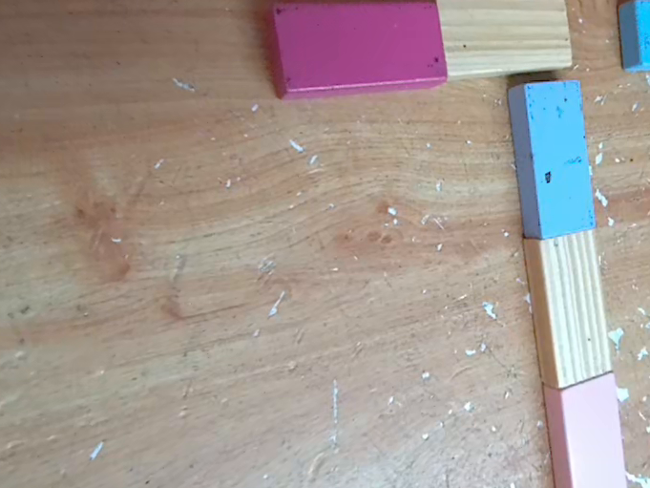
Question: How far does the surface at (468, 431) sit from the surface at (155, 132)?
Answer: 15.6 centimetres

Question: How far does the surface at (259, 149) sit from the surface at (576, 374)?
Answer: 15.3 centimetres

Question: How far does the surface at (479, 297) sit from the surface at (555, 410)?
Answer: 5.7 centimetres

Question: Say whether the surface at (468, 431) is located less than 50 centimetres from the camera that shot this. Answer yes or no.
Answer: yes

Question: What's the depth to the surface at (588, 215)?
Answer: 25.4 centimetres

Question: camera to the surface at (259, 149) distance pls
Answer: 23.7 centimetres

